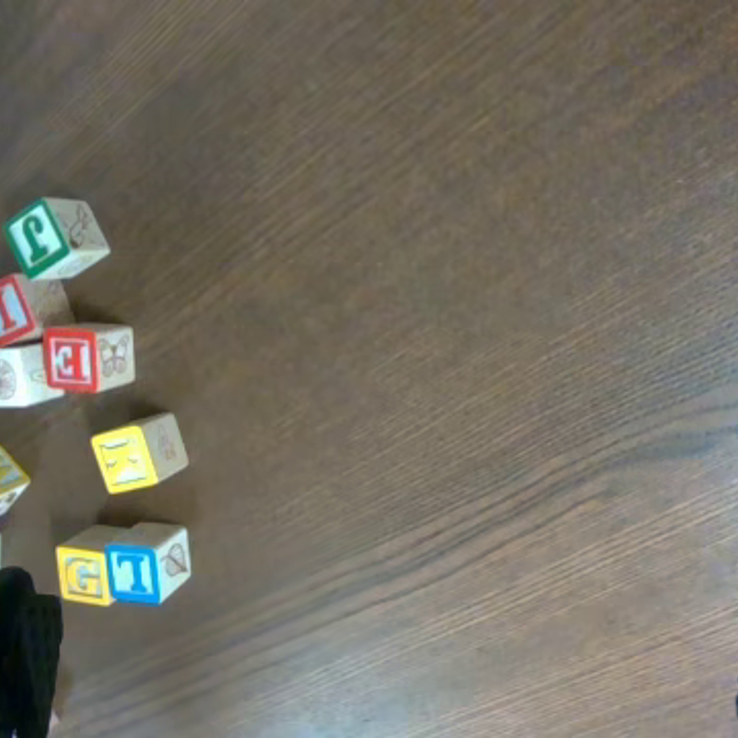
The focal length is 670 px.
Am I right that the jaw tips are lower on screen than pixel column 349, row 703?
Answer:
No.
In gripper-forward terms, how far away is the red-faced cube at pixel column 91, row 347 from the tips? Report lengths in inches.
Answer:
Roughly 8.8 in.
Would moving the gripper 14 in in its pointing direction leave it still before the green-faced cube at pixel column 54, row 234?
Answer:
No
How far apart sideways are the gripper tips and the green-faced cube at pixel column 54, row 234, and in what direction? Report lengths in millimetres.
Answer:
It's 151 mm left.
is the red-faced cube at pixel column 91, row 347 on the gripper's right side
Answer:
No
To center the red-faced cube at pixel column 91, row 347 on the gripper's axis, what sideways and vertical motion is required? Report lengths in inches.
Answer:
It's 5.3 in left and 2.1 in down.
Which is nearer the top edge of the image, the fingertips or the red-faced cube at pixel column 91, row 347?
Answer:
The red-faced cube at pixel column 91, row 347 is closer to the top edge than the fingertips.
